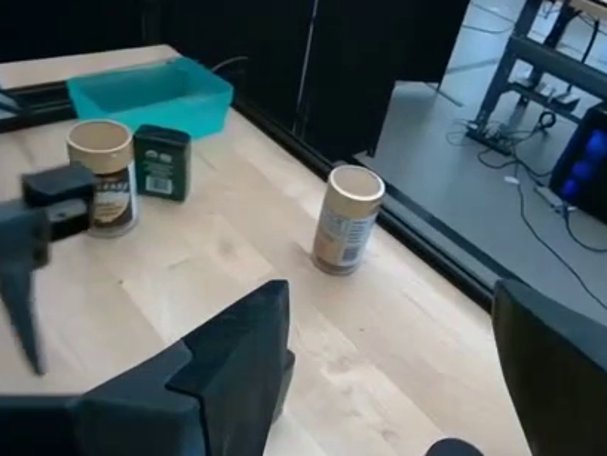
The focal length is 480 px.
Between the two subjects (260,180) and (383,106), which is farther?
(383,106)

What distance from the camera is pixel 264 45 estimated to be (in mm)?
1552

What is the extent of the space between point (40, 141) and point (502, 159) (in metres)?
2.38

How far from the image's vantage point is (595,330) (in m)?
0.07

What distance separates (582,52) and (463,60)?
0.95 m

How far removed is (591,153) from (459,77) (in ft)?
4.57

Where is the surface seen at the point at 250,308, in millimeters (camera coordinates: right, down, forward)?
(-10, 15, 90)

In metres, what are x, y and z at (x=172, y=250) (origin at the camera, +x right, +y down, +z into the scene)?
(-0.138, 0.023, 0.530)

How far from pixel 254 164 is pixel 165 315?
0.905 feet

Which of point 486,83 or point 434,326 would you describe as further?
point 486,83

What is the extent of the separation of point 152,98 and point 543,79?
291.3cm

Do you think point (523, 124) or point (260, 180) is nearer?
point (260, 180)

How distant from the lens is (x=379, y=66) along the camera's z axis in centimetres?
192.0

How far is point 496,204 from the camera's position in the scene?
7.161ft

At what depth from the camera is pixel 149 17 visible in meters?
1.30

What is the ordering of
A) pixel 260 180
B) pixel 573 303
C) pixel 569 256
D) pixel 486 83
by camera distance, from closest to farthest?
pixel 260 180, pixel 573 303, pixel 569 256, pixel 486 83

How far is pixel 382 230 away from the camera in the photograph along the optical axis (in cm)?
60.9

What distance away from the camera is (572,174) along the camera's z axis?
7.376ft

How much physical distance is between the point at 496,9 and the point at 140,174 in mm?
4577

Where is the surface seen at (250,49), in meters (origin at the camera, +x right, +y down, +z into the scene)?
(-0.167, -0.567, 1.529)

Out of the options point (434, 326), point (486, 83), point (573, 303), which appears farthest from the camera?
point (486, 83)

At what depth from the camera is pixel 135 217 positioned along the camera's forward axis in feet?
1.78

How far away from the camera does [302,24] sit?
157.8cm
